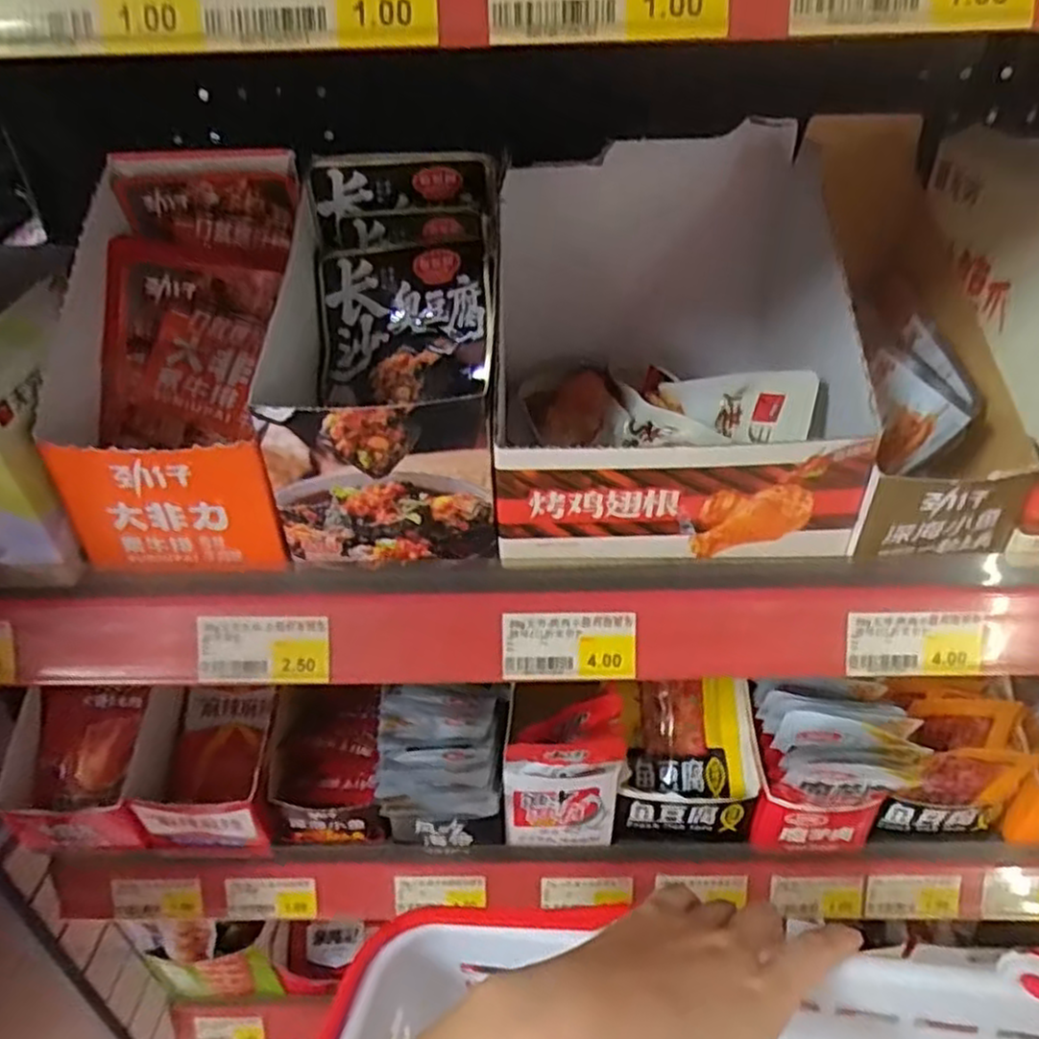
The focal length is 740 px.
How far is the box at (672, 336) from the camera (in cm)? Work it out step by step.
Endpoints: (746, 120), (746, 559)
True size ≈ 21.9 cm
Size in pixels = 559 − 120 = 439 px
Distance = focal length × true size / size in pixels = 740 × 21.9 / 439 = 36.9 cm
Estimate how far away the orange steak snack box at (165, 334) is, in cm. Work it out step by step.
Endpoints: (171, 152), (160, 570)
True size ≈ 19.8 cm
Size in pixels = √((171 − 160)² + (570 − 152)²) = 418 px
Distance = focal length × true size / size in pixels = 740 × 19.8 / 418 = 35.1 cm
